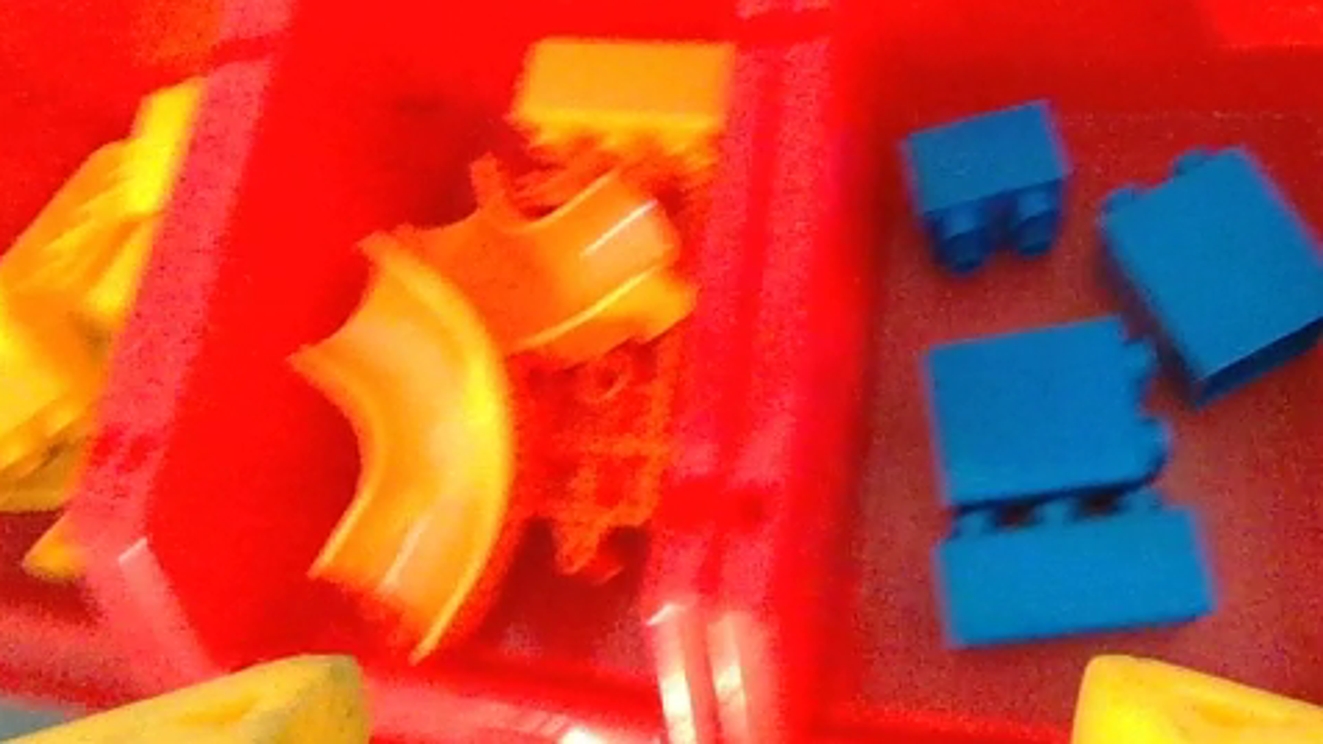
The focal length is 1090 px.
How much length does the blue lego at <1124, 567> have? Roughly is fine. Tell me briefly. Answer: Maybe 5 centimetres.
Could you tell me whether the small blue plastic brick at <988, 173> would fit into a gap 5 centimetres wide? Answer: yes
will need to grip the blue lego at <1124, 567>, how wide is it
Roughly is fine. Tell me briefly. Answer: 2 centimetres
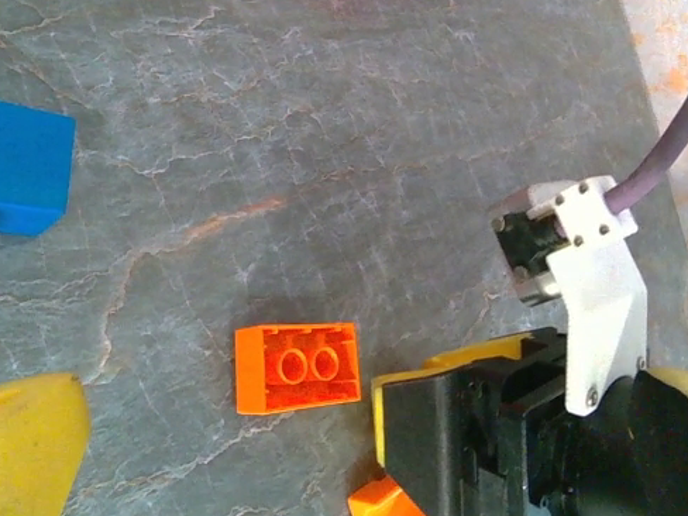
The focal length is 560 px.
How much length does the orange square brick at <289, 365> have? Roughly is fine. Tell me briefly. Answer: Maybe 5 centimetres.
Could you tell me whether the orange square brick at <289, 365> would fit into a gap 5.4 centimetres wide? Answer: yes
